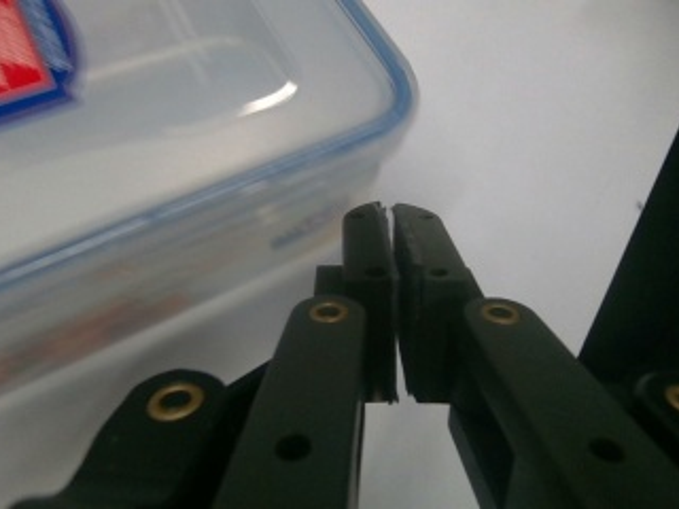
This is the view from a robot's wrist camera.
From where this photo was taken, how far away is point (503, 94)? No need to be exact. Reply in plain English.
Depth: 20 centimeters.
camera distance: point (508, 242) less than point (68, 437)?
no
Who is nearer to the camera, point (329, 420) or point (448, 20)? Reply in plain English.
point (329, 420)
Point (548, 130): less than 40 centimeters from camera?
yes
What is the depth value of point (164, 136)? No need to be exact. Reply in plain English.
Looks like 18 centimeters.
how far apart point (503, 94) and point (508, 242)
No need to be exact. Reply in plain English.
Around 8 centimeters, point to point.
